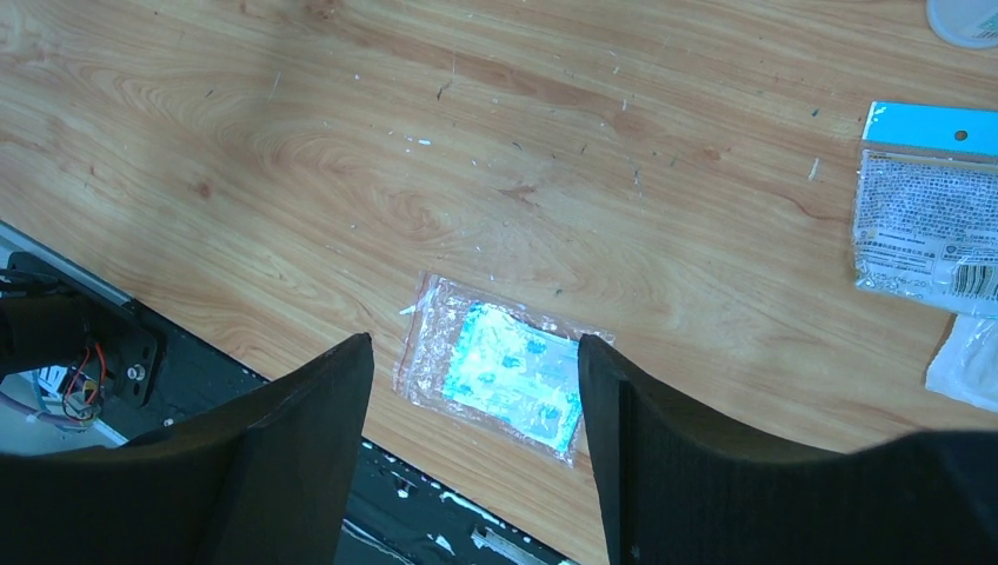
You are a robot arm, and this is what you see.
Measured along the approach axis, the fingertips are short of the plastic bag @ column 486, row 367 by 3.4 inches.
